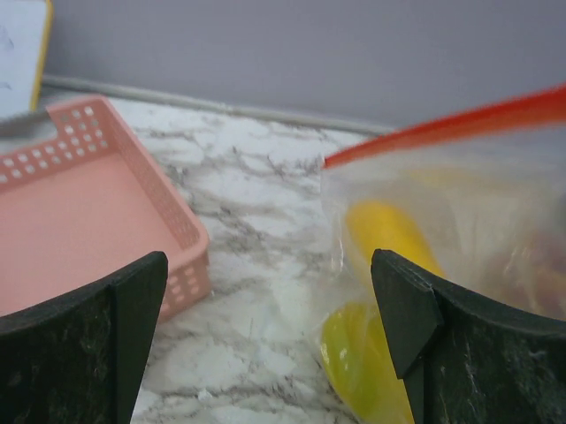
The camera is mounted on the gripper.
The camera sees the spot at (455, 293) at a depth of 9.4 centimetres.
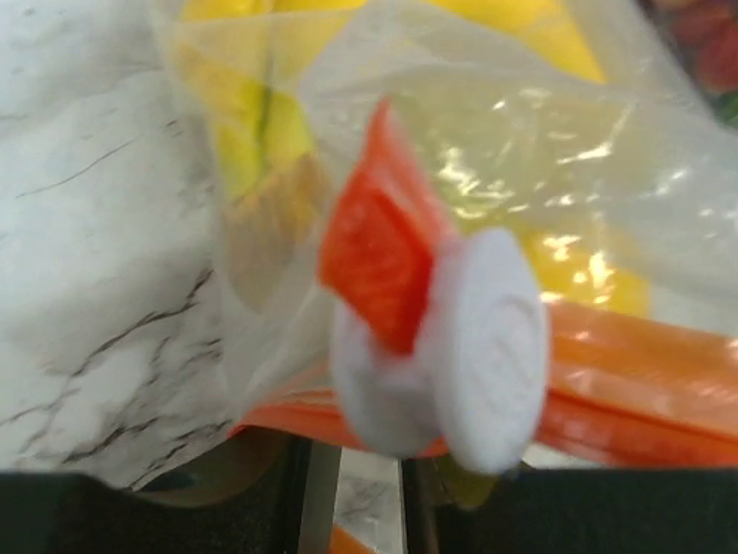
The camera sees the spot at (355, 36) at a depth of 14.8 centimetres.
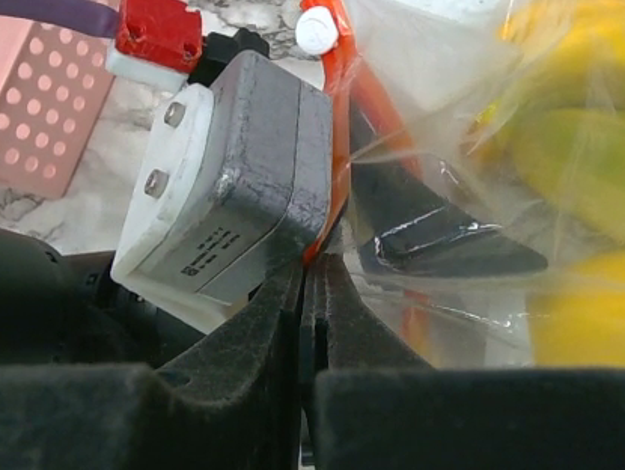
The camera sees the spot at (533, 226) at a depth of 27.5 centimetres.
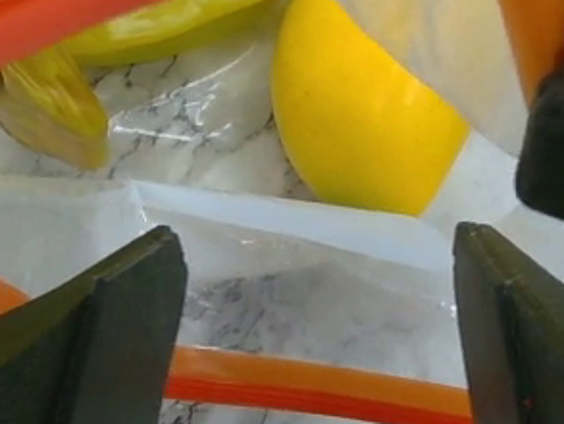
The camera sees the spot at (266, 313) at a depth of 22.0 centimetres.
